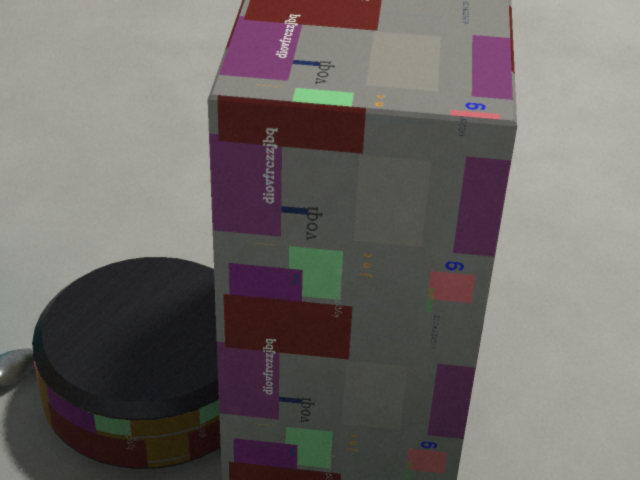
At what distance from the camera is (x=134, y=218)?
0.518m

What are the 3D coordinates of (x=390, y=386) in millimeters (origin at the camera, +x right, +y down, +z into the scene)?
(17, 36, 273)

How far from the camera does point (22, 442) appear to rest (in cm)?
41.4

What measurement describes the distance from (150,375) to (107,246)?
12.2cm

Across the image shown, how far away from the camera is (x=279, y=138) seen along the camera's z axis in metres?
0.230

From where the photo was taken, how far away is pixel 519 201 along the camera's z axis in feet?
1.764

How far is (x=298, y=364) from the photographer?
0.891ft

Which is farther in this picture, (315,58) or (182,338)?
(182,338)

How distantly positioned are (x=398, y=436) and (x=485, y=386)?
0.166 m

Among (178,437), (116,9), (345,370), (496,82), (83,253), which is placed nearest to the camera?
(496,82)

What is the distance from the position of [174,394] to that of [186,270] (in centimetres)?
6.5

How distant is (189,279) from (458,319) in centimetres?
19.6

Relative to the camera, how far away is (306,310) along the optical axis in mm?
260

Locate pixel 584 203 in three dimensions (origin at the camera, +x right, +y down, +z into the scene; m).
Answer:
(0.127, -0.018, 0.538)

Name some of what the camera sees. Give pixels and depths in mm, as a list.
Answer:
- can (132,363): 399 mm

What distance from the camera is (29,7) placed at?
0.671 metres

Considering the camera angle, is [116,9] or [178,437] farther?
[116,9]

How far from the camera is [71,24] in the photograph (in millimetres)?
657
